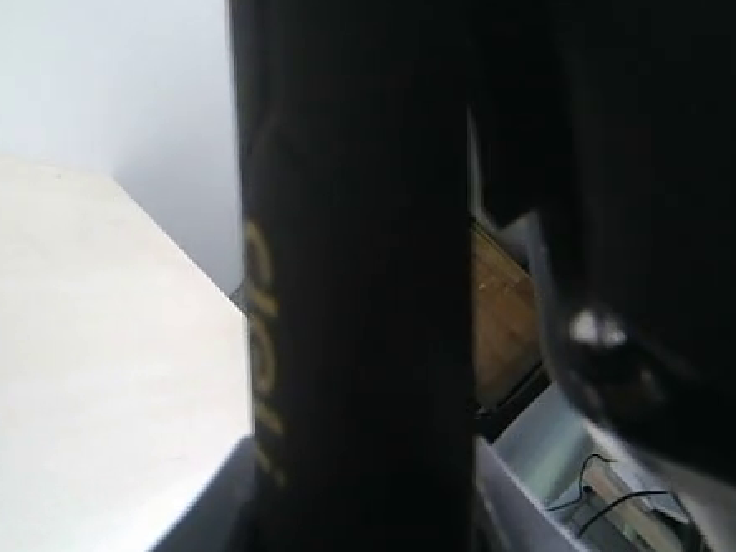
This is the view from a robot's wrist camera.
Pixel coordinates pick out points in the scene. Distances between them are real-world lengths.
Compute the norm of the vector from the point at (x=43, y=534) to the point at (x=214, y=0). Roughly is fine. Around 571 mm, point to point.
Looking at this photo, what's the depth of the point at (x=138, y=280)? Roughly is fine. Maybe 706 mm.
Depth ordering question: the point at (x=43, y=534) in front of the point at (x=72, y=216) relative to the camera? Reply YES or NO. YES
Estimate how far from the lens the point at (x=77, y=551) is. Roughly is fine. It's about 399 mm away.
